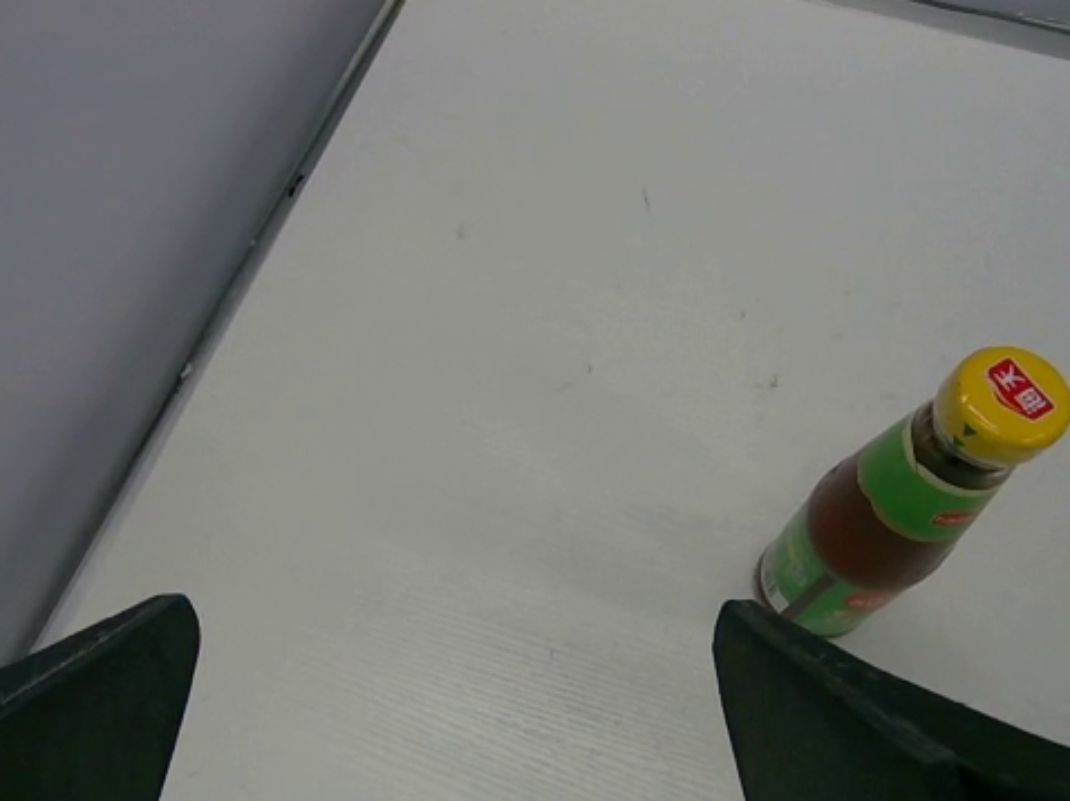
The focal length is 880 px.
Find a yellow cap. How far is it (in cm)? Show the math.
Pixel: (1006, 406)
Endpoints: (960, 450), (1047, 363)
Size in pixels = sqrt((1047 - 960)^2 + (450 - 363)^2) = 123 px
Actual size: about 3.3 cm
Depth = focal length * actual size / size in pixels = 880 * 3.3 / 123 = 23.6 cm
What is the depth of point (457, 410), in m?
0.450
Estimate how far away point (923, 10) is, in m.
0.554
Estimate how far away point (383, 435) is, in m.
0.446
